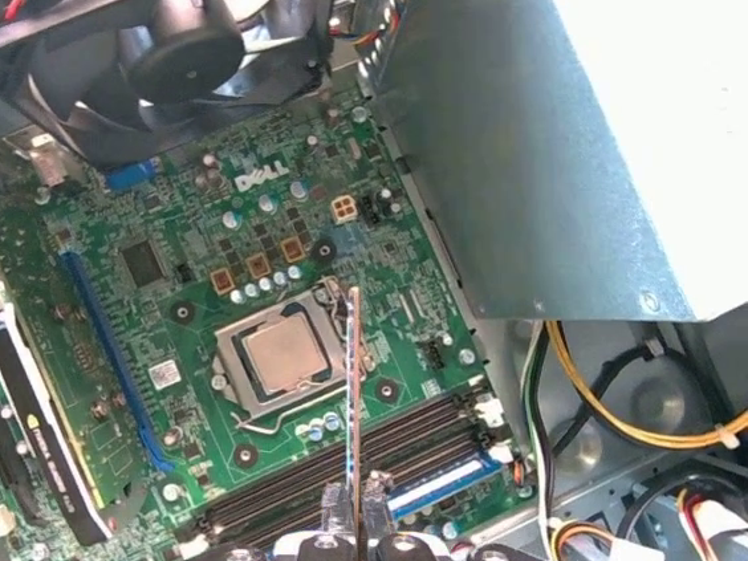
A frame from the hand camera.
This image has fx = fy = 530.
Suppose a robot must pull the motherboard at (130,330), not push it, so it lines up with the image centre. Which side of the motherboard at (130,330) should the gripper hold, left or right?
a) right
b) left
a
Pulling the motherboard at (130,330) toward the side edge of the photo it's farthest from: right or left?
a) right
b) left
a
